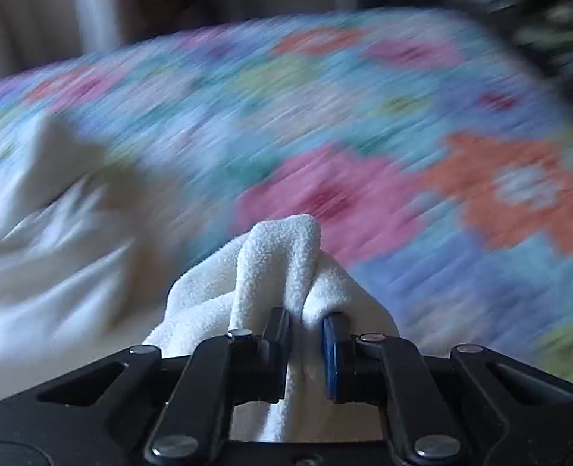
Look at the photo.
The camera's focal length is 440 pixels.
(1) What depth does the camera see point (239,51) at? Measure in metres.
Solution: Roughly 0.695 m.
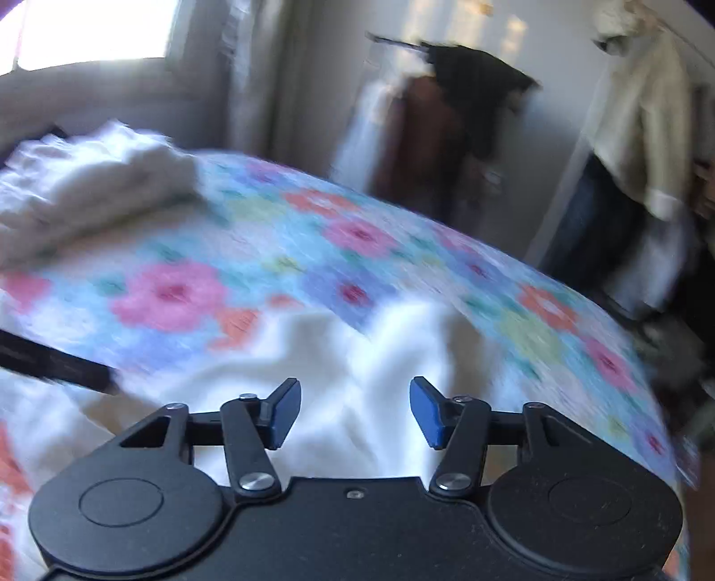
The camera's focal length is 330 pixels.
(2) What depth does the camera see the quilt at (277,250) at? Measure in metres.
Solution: Roughly 0.508 m.
